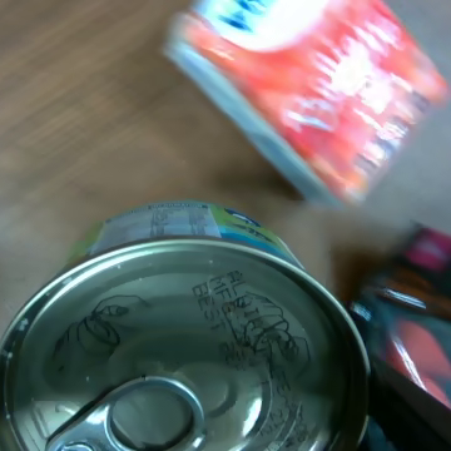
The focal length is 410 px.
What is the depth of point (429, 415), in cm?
6.3
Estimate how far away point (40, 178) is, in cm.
13.4
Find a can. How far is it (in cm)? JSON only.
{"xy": [179, 338], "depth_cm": 7.4}
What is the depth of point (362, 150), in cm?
11.8
